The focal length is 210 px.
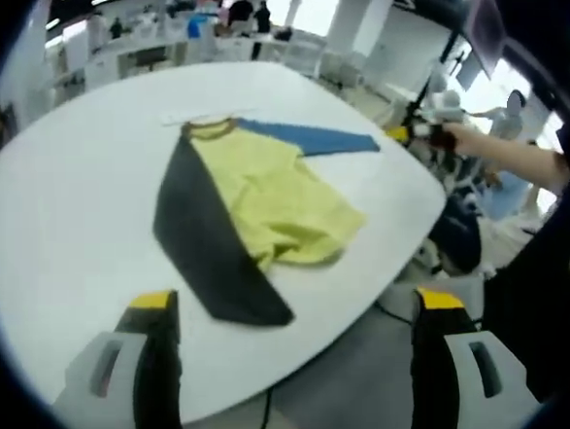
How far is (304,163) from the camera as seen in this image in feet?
1.430

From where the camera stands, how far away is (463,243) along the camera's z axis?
712mm

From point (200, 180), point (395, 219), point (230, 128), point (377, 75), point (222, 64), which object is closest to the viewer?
point (200, 180)

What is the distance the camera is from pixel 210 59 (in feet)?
5.332

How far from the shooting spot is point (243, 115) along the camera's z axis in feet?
1.725

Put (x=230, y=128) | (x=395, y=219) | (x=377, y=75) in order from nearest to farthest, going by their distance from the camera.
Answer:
(x=395, y=219), (x=230, y=128), (x=377, y=75)

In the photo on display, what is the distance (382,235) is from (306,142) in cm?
29.2

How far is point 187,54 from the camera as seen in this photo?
1.514 meters

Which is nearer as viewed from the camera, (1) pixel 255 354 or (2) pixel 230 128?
(1) pixel 255 354

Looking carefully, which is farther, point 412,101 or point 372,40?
point 372,40

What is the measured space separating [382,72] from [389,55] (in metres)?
0.484

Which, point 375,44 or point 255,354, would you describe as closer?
point 255,354

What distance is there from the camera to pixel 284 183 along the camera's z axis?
14.61 inches

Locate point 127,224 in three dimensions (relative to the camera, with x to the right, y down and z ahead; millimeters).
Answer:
(-258, 19, 266)

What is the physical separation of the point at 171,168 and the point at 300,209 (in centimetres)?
25.0

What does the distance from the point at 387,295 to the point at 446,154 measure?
206.1 centimetres

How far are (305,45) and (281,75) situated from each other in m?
1.586

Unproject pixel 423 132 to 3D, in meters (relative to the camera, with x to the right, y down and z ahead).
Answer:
(0.284, -0.166, 0.330)

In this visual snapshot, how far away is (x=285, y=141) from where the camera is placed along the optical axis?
48.0cm

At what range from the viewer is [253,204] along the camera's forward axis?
34.1 centimetres

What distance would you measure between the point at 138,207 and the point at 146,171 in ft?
0.292

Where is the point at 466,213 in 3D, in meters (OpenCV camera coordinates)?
(0.996, 0.007, 0.810)

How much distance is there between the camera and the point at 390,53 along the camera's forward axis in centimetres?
309.7
